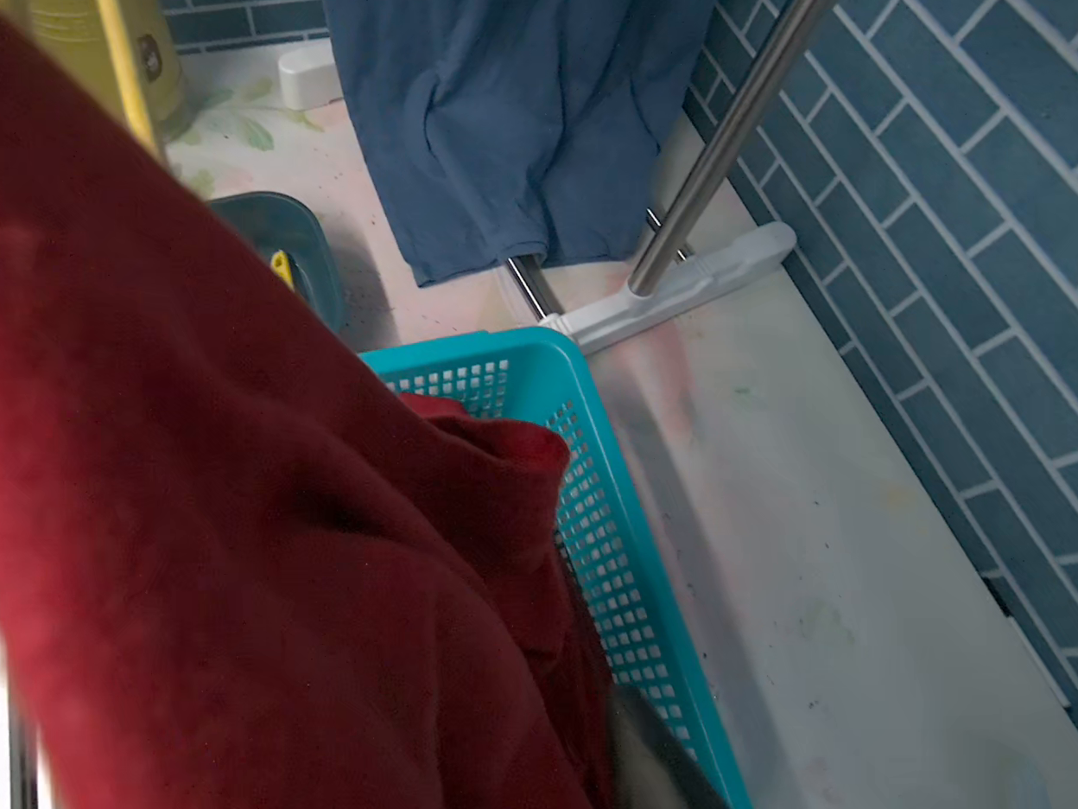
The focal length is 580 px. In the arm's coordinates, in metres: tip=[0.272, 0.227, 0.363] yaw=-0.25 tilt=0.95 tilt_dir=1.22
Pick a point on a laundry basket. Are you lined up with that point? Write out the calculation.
Laundry basket: pixel (518, 374)
Where the gripper would land if lowered vertically: (385, 706)
Offset right in the image ≈ 0.084 m
Offset up in the image ≈ 0.207 m
Image right, in the arm's axes = (cos(yaw), sin(yaw)) = (cos(-0.25), sin(-0.25)) = (0.969, -0.247)
Image up, in the arm's axes = (-sin(yaw), cos(yaw)) = (0.247, 0.969)
Move = offset right · image right + offset up · image up = 0.084 · (0.969, -0.247) + 0.207 · (0.247, 0.969) = (0.133, 0.180) m
Goal = tip + move = (0.272, 0.227) + (0.133, 0.180) = (0.405, 0.407) m
Distance to move = √(0.133² + 0.180²) = 0.224 m
Lined up (within 0.02 m)? 0.224 ≥ 0.02, so no
